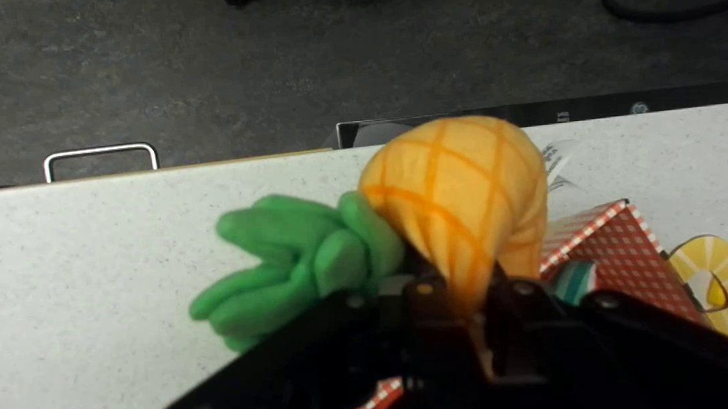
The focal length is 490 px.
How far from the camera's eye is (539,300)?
123mm

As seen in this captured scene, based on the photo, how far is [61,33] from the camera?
116.3cm

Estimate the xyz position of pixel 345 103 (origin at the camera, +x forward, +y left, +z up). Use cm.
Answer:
(128.7, 4.8, 26.5)

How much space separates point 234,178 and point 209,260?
7.1cm

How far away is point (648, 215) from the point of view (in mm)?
463

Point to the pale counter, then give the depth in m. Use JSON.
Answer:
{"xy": [52, 287], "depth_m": 0.382}

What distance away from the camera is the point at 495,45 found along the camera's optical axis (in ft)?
4.431

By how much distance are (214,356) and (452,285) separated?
0.325 m

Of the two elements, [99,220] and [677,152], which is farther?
[677,152]

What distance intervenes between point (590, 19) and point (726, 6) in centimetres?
42.7

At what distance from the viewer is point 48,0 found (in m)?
1.155

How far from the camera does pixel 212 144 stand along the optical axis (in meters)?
1.234

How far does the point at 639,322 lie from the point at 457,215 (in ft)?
0.165

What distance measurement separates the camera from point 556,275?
1.316ft

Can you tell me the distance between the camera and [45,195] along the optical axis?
377 millimetres

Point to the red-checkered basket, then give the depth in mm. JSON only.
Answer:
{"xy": [638, 260], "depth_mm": 365}

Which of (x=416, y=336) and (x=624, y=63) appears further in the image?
(x=624, y=63)

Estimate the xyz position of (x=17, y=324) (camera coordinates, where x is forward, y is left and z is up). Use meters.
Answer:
(0.379, 0.271, -0.094)

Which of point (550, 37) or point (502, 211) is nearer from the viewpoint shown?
point (502, 211)
